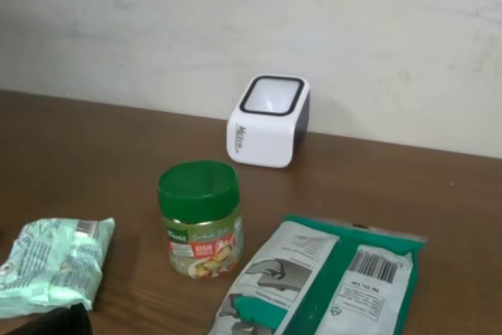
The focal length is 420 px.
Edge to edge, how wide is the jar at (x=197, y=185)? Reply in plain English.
Something like 6.2 cm.
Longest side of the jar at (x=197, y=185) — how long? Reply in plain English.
I'd say 9.7 cm.
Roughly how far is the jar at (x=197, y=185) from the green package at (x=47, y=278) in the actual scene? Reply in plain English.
Close to 13.1 cm.
